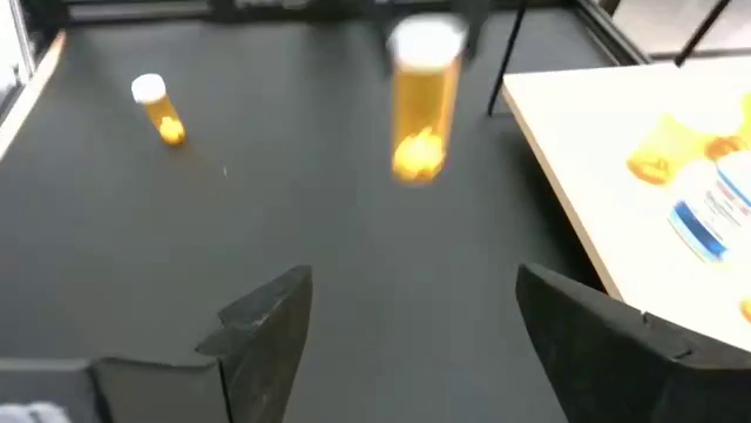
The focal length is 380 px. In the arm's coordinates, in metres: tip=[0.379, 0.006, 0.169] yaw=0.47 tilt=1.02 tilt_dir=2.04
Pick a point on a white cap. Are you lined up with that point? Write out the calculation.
White cap: at (147, 87)
Going straight down, the gripper lands at: (395, 406)
Gap right in the image ≈ -0.217 m
Gap up in the image ≈ 0.244 m
Image right, in the arm's axes = (cos(yaw), sin(yaw)) = (cos(0.47), sin(0.47)) = (0.892, 0.453)
Image up, in the arm's axes = (-sin(yaw), cos(yaw)) = (-0.453, 0.892)
Move = gap right × image right + gap up × image up = -0.217 × (0.892, 0.453) + 0.244 × (-0.453, 0.892) = (-0.304, 0.119) m
Goal = tip + move = (0.379, 0.006) + (-0.304, 0.119) = (0.075, 0.125) m
Length of the move = √((-0.304)² + 0.119²) = 0.326 m
Lined up (within 0.02 m)? 0.326 ≥ 0.02, so no
